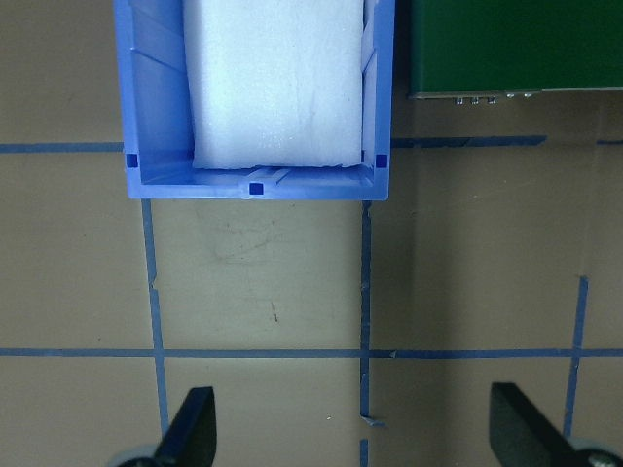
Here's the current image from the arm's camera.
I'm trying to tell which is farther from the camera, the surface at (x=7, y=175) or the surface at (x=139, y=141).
surface at (x=7, y=175)
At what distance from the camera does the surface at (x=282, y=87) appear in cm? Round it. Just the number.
43
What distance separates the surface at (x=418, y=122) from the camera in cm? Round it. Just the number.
47
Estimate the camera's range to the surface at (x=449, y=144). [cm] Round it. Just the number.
47
